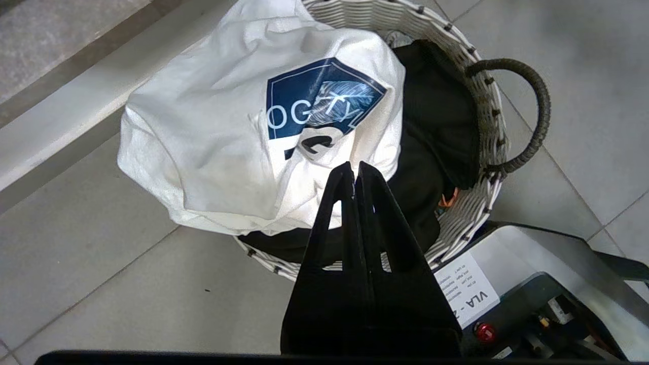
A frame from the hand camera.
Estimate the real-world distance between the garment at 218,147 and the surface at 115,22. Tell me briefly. Estimated: 32.7 cm.
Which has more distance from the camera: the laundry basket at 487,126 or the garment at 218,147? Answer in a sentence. I'd go with the laundry basket.
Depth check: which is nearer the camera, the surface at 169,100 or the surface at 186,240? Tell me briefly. The surface at 169,100, I think.
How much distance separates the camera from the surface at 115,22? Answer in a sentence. That's 45.0 cm.
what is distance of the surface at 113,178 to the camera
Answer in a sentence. The surface at 113,178 sits about 68.2 cm away.
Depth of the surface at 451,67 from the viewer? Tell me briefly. Roughly 41.1 cm from the viewpoint.
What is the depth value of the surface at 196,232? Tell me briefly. Maybe 69.9 cm.
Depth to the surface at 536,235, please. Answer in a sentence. The camera is 50.1 cm from the surface at 536,235.
